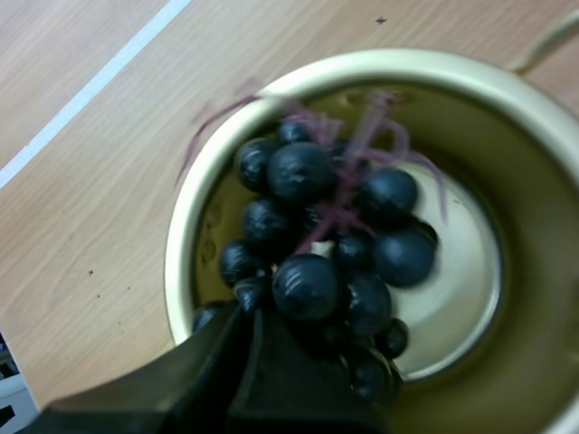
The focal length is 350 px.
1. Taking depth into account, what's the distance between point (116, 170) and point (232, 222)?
12.6 cm.
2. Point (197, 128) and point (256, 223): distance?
12.4 cm.
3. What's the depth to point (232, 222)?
15.9 cm.
